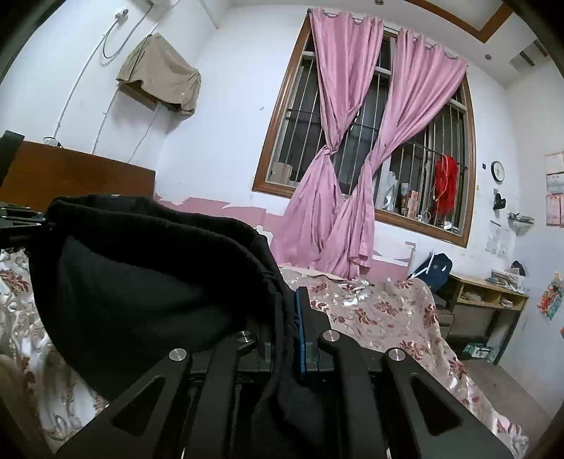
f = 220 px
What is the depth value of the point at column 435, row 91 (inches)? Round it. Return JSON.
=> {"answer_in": 45}
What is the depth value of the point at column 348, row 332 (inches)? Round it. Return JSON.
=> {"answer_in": 24}
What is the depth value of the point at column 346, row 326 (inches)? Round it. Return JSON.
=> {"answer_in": 25}
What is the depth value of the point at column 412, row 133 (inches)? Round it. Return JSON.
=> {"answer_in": 50}
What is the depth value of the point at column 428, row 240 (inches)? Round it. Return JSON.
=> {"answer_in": 53}
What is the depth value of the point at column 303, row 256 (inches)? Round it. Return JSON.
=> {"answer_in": 56}
